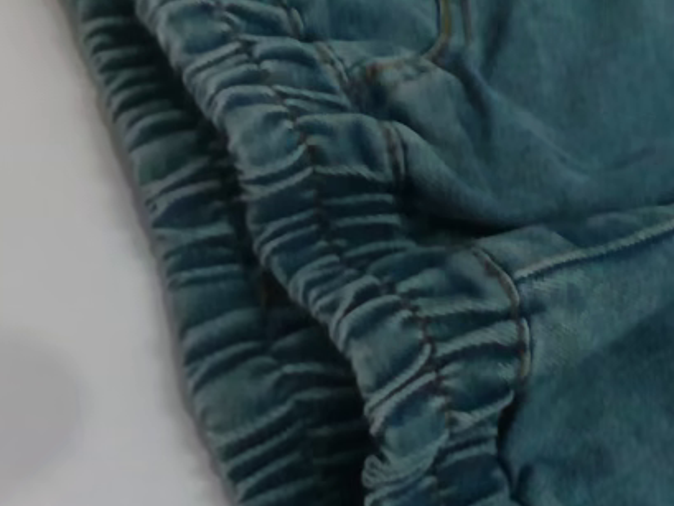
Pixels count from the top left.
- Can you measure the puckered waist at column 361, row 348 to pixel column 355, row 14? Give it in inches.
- I'd say 4 inches.
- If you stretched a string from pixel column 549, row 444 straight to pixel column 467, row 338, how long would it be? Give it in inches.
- My estimate is 2 inches.
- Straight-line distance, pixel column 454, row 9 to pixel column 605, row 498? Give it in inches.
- It's about 6 inches.
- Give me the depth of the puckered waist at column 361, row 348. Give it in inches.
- It's roughly 8 inches from the lens.
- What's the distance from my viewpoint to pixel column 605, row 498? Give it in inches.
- Estimated at 9 inches.
